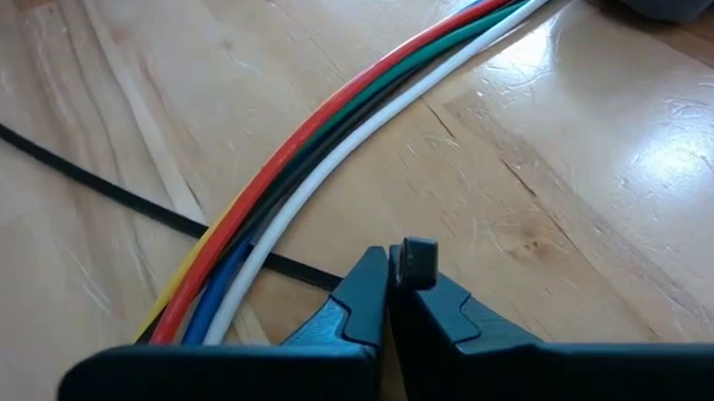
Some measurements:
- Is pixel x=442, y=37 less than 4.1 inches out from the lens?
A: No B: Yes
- A
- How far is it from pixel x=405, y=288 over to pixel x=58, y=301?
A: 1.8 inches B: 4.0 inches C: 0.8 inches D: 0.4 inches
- B
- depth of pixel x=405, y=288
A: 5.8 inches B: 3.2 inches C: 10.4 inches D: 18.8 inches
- B
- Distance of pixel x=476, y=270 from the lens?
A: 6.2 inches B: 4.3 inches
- B
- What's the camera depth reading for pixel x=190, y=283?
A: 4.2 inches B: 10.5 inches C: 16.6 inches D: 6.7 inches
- A
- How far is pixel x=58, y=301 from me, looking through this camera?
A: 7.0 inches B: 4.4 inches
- B
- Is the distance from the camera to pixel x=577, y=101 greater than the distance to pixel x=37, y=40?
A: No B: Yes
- A
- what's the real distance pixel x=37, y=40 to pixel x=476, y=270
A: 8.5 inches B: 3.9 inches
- A
